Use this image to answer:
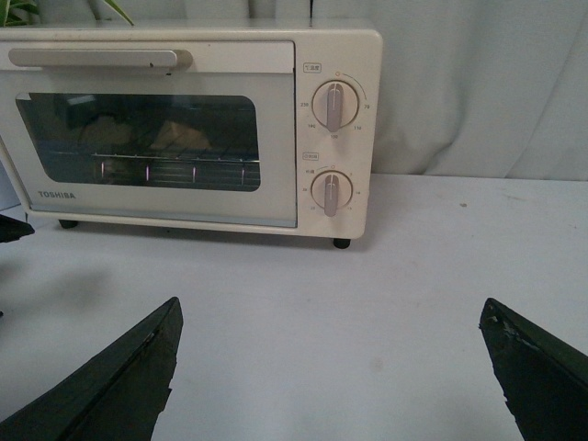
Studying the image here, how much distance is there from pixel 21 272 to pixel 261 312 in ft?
0.81

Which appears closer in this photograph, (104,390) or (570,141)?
(104,390)

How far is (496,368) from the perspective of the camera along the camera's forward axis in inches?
3.62

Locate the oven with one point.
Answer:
(185, 129)

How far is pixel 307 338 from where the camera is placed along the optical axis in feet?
0.93

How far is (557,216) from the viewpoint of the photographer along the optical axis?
17.34 inches

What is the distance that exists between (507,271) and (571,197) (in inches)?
8.63

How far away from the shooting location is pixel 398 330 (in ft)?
0.96

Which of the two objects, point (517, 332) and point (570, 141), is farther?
point (570, 141)

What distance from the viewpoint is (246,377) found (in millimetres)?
254

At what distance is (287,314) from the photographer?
1.002 ft

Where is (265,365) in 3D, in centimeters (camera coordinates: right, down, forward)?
(-2.1, 10.1, 26.3)

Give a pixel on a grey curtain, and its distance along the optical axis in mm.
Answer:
[478,83], 454 mm

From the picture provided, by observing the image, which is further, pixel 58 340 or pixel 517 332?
pixel 58 340

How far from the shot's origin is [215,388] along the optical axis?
24.8 centimetres

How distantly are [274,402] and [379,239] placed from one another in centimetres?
21.9

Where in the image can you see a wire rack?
(166, 167)

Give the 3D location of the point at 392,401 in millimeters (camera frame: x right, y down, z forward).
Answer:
(65, 116, 239)

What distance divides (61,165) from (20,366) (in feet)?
0.62

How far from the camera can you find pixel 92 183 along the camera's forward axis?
0.36m
